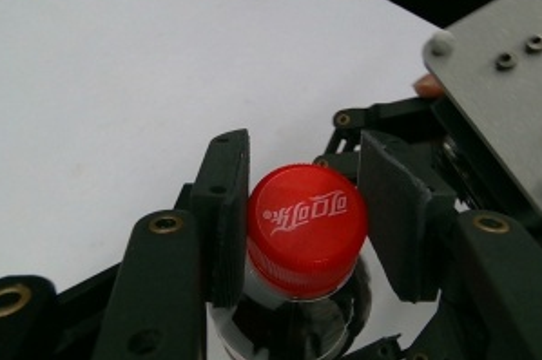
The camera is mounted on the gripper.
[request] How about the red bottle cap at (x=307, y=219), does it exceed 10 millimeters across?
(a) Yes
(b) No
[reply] (a)
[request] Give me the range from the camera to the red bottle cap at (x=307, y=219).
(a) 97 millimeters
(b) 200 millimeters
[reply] (a)
